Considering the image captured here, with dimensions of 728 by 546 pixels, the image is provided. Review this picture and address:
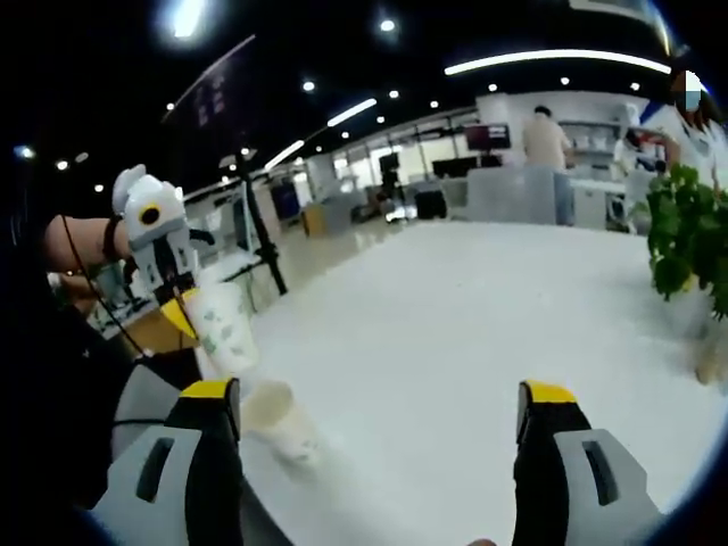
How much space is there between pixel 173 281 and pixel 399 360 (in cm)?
35.2

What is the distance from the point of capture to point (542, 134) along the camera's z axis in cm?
156.2

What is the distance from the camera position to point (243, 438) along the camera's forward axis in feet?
0.900

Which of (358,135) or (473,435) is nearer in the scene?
(473,435)

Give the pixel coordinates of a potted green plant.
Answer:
[688,246]

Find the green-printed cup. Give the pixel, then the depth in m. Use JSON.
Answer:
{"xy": [224, 333], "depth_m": 0.185}

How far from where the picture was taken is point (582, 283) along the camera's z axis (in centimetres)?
42.3

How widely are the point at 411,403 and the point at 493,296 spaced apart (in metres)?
0.313

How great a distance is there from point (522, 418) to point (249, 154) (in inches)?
232.20

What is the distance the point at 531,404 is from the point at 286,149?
6.073m

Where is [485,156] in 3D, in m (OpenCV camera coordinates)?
(1.393, -1.550, 2.583)

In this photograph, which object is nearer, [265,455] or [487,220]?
[265,455]

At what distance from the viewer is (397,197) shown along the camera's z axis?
5.147m

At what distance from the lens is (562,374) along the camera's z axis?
25.4 centimetres

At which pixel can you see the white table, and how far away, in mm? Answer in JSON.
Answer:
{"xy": [455, 342], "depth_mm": 395}

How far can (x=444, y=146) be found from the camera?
491.3cm

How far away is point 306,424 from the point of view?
23.1cm

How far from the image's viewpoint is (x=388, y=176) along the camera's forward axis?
15.956 ft

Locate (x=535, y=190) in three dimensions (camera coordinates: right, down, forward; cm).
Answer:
(69.2, -38.0, 83.7)

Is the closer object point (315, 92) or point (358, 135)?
point (315, 92)
